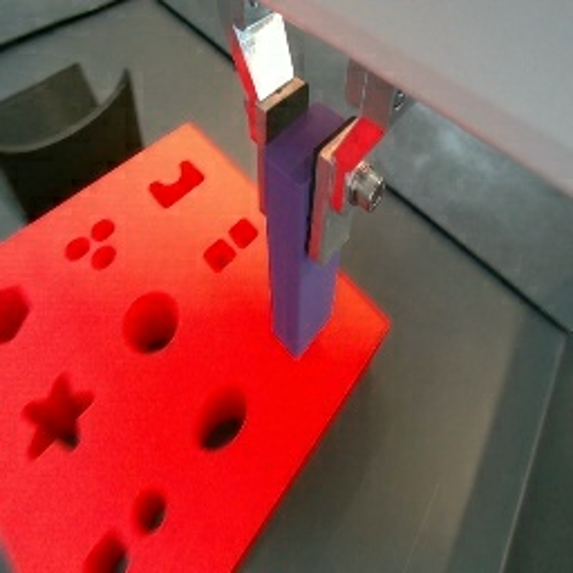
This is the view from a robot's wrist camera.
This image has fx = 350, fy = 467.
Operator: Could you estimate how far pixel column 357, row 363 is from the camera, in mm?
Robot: 236mm
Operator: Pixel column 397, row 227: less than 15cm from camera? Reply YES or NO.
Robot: NO
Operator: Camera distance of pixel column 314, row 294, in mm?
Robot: 172mm
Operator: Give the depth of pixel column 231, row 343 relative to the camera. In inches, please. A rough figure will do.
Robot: 9in
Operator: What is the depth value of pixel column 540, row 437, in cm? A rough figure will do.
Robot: 28cm
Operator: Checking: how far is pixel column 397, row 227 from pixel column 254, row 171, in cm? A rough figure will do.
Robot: 16cm
